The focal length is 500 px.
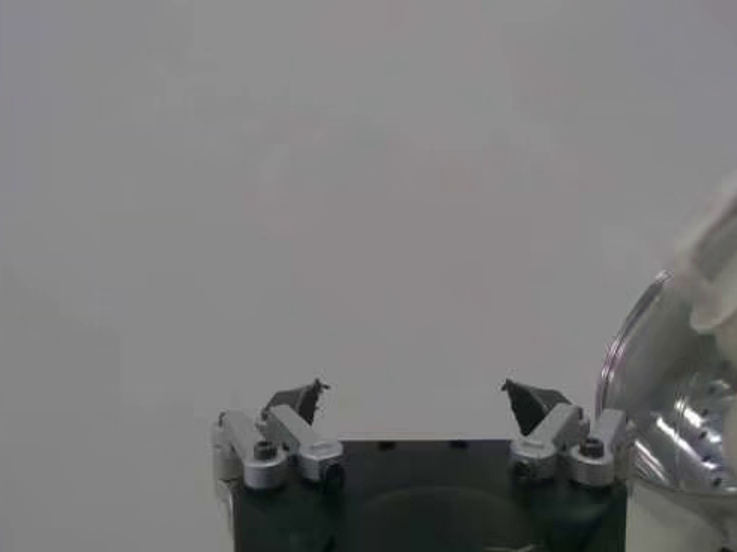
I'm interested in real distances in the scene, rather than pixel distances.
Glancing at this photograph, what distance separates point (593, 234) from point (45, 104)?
702 mm

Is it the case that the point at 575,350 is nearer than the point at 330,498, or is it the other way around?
the point at 330,498

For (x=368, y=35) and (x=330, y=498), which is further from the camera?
(x=368, y=35)

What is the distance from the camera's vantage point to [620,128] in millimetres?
617

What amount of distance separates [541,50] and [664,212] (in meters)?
0.26

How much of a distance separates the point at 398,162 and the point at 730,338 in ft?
1.32

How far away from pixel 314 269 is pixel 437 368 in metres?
0.20

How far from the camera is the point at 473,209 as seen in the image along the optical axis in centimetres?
62.3

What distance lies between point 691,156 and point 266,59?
55.5 cm

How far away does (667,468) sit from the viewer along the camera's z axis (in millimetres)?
331

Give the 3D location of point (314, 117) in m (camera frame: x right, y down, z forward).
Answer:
(-0.067, -0.197, 0.618)

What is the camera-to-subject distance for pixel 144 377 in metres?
0.63

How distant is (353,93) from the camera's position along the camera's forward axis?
617 mm

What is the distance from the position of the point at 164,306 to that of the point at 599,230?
1.843 ft

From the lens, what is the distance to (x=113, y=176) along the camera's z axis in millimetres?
620

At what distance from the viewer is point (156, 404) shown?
2.072ft

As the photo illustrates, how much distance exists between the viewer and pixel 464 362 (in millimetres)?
631

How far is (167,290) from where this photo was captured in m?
0.63

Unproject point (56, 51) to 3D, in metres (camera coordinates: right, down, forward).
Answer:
(-0.380, -0.273, 0.613)

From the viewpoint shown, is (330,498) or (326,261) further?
(326,261)

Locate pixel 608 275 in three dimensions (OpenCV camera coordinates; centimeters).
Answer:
(31.2, -0.1, 62.6)
